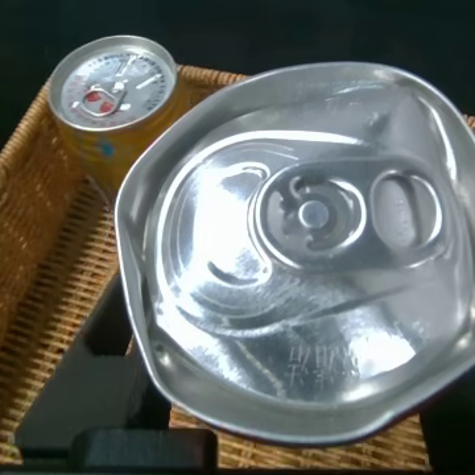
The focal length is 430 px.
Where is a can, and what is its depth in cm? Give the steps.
Pixel: (116, 96)
Edges: (69, 152), (157, 44)
Size in pixels = √((157 - 69)² + (152 - 44)²) = 139 px
True size ≈ 6.6 cm
Depth = focal length × true size / size in pixels = 430 × 6.6 / 139 = 20.4 cm
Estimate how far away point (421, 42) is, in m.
0.335
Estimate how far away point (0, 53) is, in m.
0.351
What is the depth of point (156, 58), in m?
0.201
